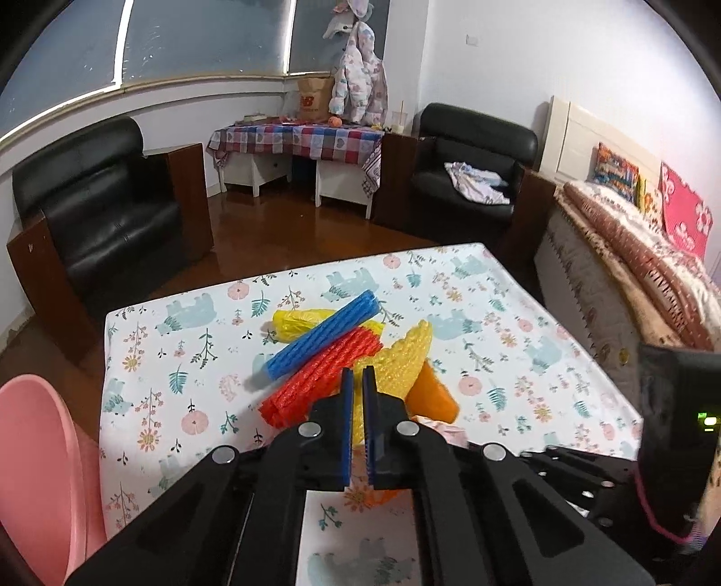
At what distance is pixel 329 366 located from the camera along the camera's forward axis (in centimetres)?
17.0

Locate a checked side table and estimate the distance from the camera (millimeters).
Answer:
(298, 140), 1430 millimeters

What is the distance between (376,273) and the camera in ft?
1.074

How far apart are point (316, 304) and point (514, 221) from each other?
125.6cm

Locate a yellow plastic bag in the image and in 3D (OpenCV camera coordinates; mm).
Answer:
(300, 322), at (-50, 14, 232)

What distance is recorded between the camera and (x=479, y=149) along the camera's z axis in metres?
1.433

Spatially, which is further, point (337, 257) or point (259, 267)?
point (337, 257)

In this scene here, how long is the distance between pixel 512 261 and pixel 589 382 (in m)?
1.221

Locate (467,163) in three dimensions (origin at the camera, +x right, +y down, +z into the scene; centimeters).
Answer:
(66.3, -87.0, 145.0)

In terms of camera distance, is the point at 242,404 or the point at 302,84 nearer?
the point at 242,404

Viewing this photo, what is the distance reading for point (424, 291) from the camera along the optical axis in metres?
0.319

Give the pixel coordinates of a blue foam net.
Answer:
(322,334)

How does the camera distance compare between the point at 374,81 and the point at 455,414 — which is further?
the point at 374,81

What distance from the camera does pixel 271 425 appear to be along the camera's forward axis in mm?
178

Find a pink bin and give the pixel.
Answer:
(41, 455)

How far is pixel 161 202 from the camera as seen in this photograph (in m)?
0.876

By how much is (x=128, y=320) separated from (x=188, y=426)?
0.147m

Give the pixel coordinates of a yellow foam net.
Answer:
(401,356)

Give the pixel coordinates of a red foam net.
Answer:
(325, 374)

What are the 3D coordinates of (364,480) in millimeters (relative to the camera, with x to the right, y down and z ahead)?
(4, 117, 160)

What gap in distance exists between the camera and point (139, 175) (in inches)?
34.84

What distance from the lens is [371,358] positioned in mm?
150

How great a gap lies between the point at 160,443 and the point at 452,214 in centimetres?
140.6
